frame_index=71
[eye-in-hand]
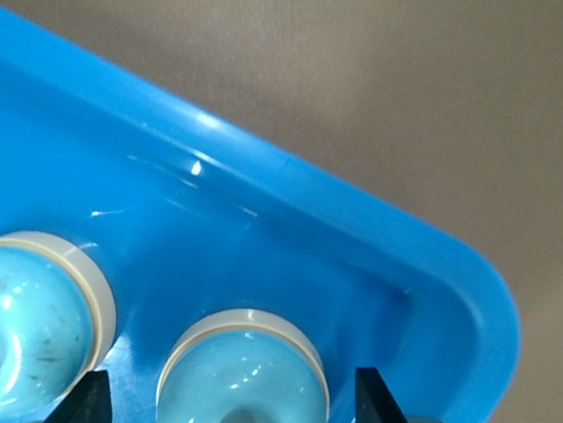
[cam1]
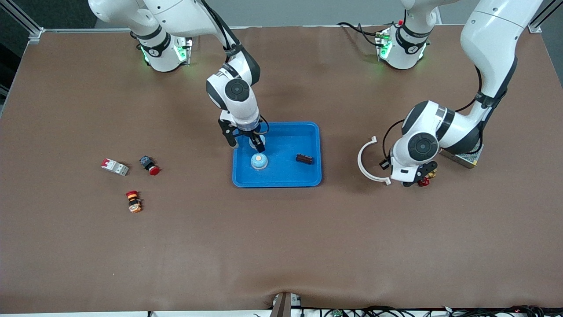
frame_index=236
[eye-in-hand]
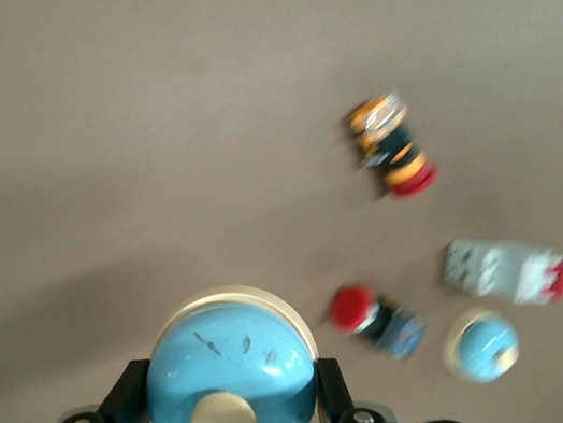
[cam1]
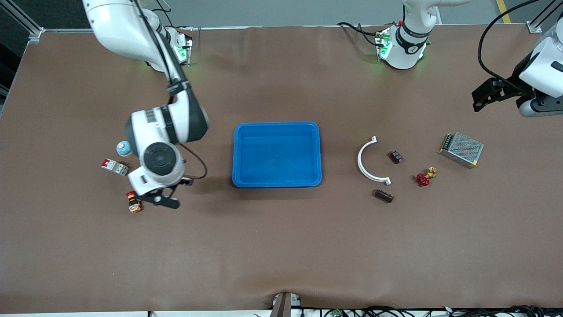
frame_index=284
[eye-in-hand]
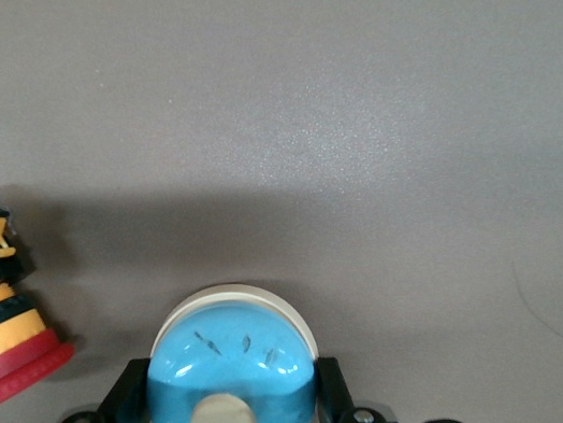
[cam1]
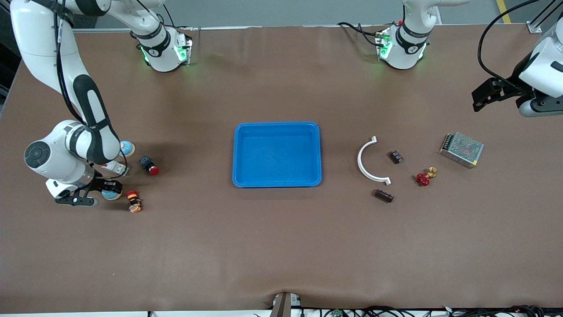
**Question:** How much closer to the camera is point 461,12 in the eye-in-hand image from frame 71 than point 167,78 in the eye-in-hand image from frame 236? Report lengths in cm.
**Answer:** 12.2 centimeters

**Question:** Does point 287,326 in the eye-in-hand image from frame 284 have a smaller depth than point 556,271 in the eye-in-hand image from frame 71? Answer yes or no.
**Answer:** yes

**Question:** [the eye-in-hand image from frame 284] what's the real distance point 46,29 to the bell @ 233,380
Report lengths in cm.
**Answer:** 14.5 centimeters

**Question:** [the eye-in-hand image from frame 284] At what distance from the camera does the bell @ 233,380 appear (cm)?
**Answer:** 12.3 centimeters

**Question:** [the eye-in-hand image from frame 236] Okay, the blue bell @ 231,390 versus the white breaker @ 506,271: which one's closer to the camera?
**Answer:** the blue bell

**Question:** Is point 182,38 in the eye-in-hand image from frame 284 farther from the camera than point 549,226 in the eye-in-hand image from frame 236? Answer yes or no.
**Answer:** no

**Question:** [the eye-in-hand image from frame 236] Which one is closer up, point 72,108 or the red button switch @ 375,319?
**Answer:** point 72,108

